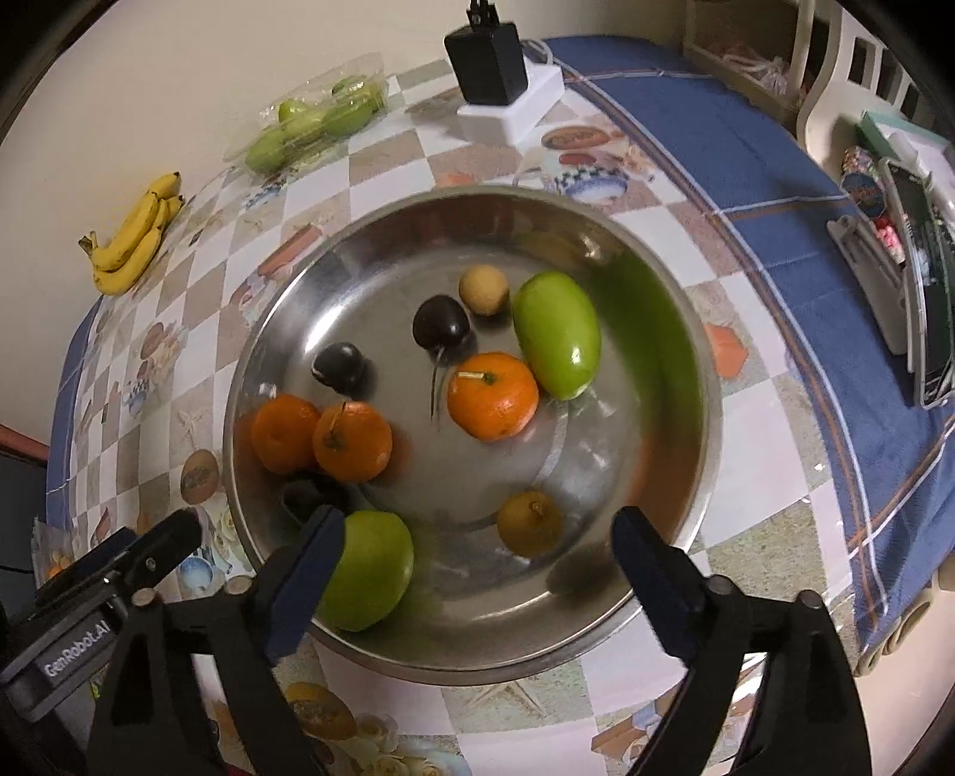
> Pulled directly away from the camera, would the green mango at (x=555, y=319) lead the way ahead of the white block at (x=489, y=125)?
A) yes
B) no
B)
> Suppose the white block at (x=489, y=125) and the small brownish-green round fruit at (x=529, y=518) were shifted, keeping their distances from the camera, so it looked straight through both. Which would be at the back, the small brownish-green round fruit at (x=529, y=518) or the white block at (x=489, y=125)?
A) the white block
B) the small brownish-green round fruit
A)
